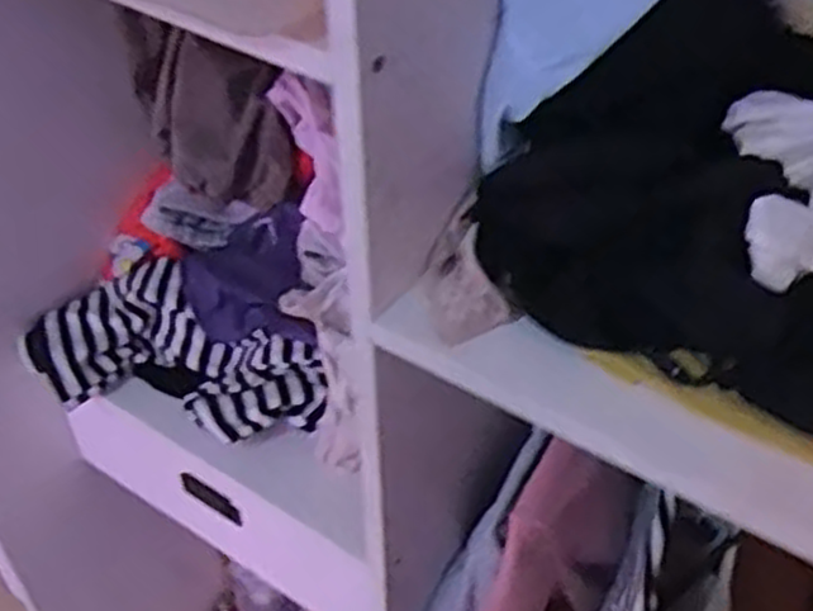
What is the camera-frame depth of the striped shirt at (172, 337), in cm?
83.0
